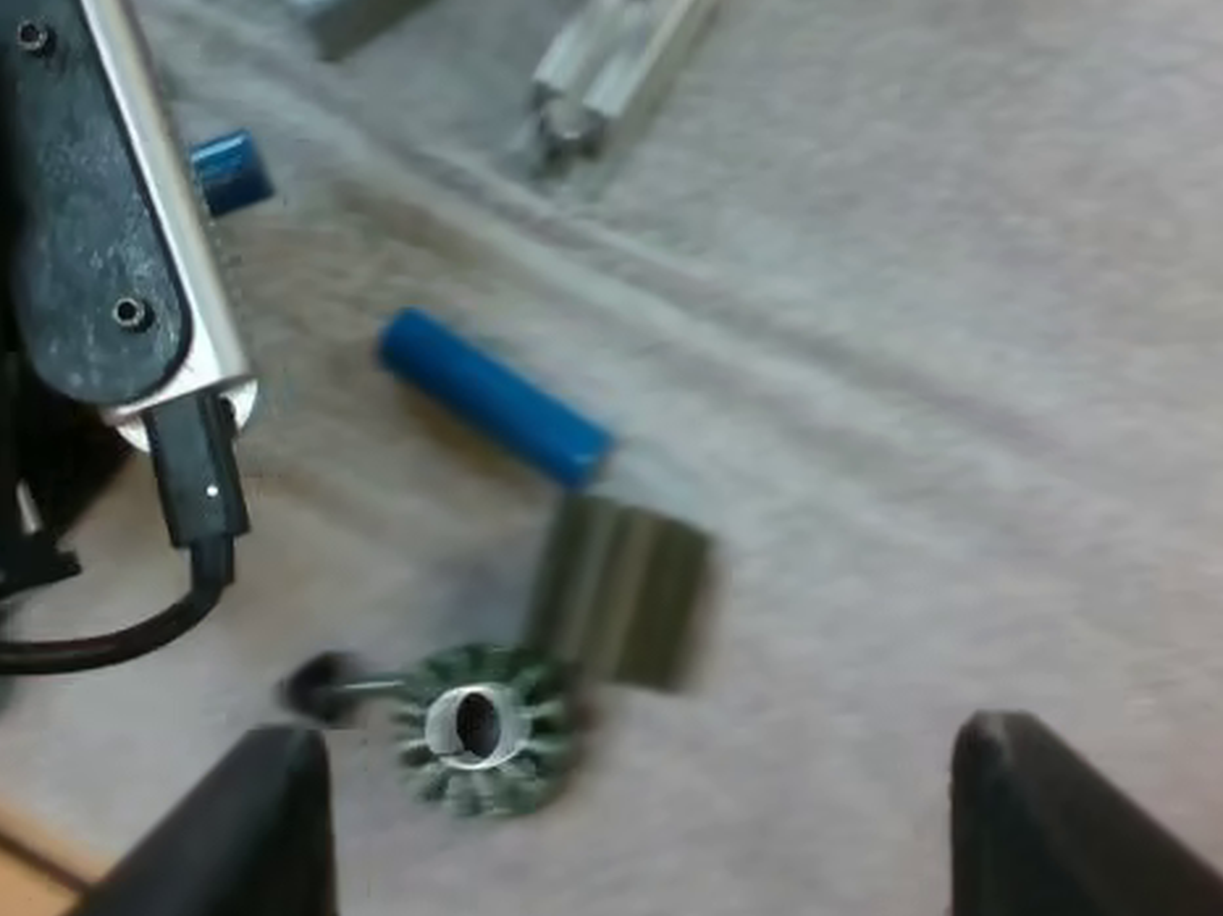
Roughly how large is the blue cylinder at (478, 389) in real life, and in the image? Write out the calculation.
True size ≈ 6.8 cm
Opposite edges: (385, 329), (599, 467)
Apparent size = sqrt((599 - 385)^2 + (467 - 329)^2) = 255 px
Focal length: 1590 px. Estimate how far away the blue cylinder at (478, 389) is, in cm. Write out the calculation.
Depth = focal length * true size / apparent size = 1590 * 6.8 / 255 = 42.4 cm
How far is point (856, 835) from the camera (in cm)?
38.7
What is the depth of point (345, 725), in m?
0.40
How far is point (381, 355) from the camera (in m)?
0.42
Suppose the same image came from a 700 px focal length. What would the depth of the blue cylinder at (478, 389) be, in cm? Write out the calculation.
Depth = focal length * true size / apparent size = 700 * 6.8 / 255 = 18.7 cm
